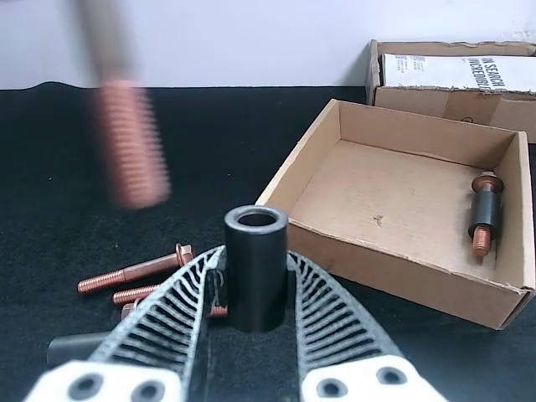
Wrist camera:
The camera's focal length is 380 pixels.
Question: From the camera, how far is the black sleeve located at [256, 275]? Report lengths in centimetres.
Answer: around 11.4 cm

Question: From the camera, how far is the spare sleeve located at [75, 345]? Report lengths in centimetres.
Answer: around 20.8 cm

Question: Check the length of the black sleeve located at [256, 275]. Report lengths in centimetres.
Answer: around 4.0 cm

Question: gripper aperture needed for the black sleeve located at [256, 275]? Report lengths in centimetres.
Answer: around 1.9 cm

